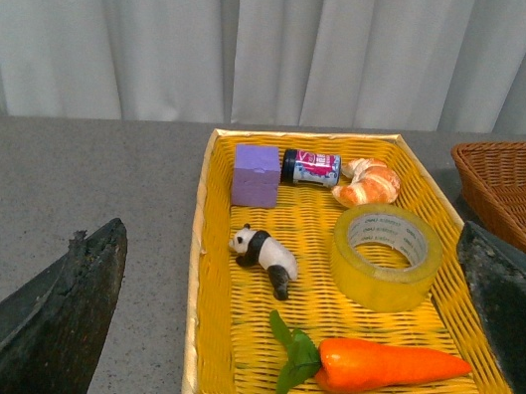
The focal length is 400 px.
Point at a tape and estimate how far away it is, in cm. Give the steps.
Position in the image: (386, 290)
Edges: (333, 237), (433, 278)
Apparent size = √((433 − 333)² + (278 − 237)²) = 108 px
True size ≈ 10.3 cm
Depth = focal length × true size ÷ apparent size = 400 × 10.3 ÷ 108 = 38.1 cm
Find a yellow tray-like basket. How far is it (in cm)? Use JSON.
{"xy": [234, 354], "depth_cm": 34.7}
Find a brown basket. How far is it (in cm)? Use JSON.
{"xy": [516, 182], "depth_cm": 59.4}
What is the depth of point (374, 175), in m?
0.518
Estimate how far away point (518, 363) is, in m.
0.079
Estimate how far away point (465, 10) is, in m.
0.635
